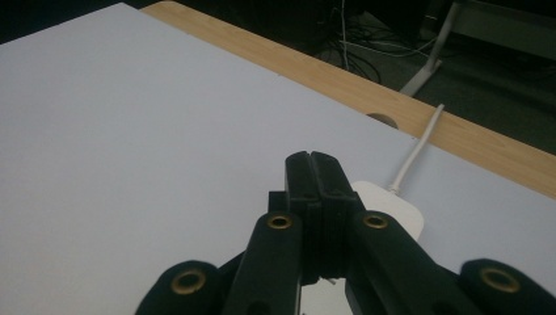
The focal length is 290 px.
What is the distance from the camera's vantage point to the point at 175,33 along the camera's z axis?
1.570ft

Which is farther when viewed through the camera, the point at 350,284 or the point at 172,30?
the point at 172,30

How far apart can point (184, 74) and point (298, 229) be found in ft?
1.278

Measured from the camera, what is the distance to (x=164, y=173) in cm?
29.5

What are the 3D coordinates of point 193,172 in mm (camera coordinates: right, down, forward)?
(-87, 16, 296)

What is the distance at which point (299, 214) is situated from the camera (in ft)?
0.250

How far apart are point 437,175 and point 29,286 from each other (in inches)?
14.91

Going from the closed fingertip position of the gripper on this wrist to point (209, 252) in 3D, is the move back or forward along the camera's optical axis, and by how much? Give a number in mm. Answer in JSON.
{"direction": "forward", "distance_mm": 130}

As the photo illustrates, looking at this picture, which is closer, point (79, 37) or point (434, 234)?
point (434, 234)

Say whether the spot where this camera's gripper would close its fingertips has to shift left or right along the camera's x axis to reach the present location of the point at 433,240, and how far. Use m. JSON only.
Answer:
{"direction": "right", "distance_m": 0.130}

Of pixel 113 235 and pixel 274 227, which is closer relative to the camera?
pixel 274 227

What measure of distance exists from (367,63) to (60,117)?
5.279 ft

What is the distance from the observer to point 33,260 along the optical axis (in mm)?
235

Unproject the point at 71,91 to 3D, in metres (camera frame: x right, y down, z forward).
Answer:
(-0.276, -0.088, 0.379)

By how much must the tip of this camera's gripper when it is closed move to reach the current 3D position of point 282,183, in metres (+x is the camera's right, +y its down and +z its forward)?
(-0.004, 0.020, 0.176)

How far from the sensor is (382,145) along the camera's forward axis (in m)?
0.324

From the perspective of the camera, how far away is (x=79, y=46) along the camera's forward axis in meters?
0.451

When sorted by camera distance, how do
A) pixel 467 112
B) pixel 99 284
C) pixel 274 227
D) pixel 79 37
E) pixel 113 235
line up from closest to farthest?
pixel 274 227 → pixel 99 284 → pixel 113 235 → pixel 79 37 → pixel 467 112

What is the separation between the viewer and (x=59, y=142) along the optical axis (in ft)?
1.050

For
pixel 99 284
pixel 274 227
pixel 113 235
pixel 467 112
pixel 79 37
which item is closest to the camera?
pixel 274 227

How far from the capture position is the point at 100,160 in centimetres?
30.5

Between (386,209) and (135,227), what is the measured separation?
220 millimetres

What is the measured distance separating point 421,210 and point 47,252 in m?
0.335

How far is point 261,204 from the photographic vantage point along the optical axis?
274 mm

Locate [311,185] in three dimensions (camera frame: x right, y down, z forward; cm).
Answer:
(1.0, 0.8, 8.4)

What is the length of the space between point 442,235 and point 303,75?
28.8 centimetres

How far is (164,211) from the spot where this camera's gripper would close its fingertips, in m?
0.197
